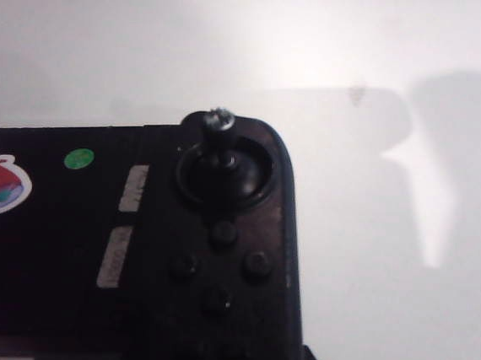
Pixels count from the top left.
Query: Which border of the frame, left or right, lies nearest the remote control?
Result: Left.
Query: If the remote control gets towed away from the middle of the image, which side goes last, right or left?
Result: Right.
